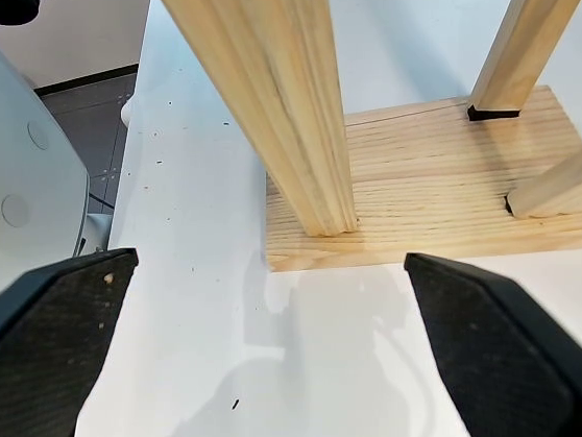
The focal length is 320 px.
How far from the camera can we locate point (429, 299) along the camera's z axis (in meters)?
0.089

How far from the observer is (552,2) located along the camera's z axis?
18.1 centimetres

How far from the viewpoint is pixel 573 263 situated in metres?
0.211

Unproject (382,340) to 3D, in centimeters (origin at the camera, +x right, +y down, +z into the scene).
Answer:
(6.2, 8.2, 21.1)

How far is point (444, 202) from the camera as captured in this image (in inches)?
8.91

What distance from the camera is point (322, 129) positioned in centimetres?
12.8

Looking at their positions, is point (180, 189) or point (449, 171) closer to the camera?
point (449, 171)

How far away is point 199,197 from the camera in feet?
0.980

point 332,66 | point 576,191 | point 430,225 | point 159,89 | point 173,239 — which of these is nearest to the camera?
point 332,66

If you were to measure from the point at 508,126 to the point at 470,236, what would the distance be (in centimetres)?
10.0

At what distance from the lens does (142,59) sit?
1.347 ft

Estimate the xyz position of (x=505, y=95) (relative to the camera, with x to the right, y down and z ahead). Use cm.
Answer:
(15.4, -8.8, 23.6)

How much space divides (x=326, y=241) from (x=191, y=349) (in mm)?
130

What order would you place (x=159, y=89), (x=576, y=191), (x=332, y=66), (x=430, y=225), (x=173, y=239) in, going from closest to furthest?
(x=332, y=66), (x=576, y=191), (x=430, y=225), (x=173, y=239), (x=159, y=89)

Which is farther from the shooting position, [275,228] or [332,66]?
[275,228]

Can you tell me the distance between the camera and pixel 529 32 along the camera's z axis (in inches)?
7.78

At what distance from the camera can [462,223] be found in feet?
0.712

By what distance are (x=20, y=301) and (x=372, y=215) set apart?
0.206 m

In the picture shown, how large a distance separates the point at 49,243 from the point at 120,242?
7.4 cm

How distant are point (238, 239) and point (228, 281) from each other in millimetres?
37

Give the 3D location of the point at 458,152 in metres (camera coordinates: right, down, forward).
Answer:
(0.126, -0.049, 0.244)

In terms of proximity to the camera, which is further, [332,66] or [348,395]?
[348,395]

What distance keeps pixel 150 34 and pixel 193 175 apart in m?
0.253
